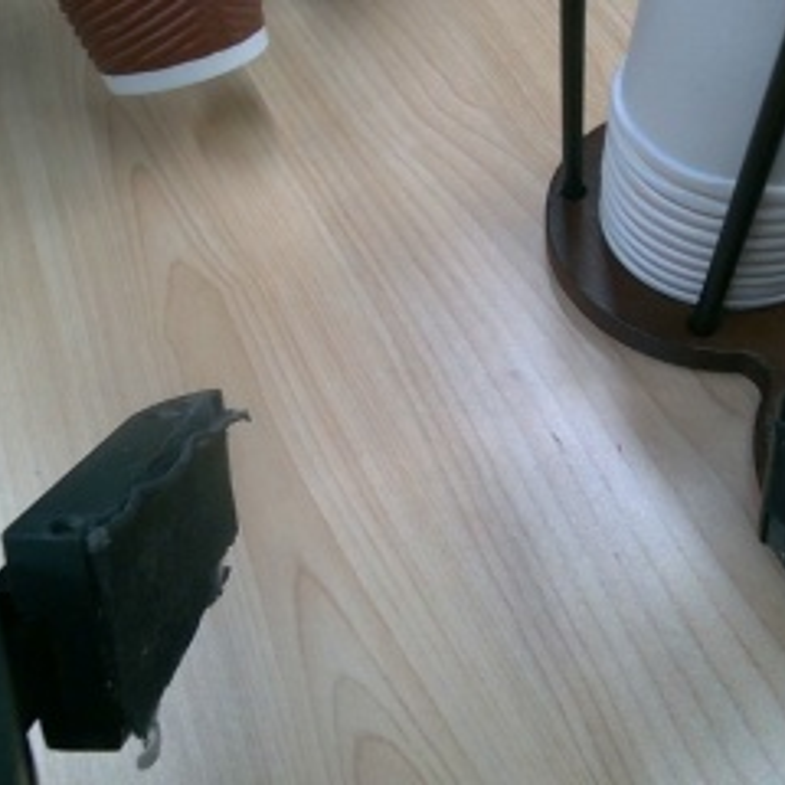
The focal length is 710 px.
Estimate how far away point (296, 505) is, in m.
0.204
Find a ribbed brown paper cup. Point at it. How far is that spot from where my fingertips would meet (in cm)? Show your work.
Where the fingertips would meet: at (496, 433), depth ≈ 11.2 cm
Ribbed brown paper cup: at (165, 44), depth ≈ 23.7 cm
Forward = object depth - fingertip depth = 23.7 - 11.2 = 12.5 cm
Right of the fingertips ≈ -10.1 cm
Down from the fingertips ≈ -12.3 cm
Total distance = √(forward² + right² + down²) = √(12.5² + (-10.1)² + (-12.3)²) = 20.2 cm
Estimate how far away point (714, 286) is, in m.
0.186
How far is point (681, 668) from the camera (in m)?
0.170
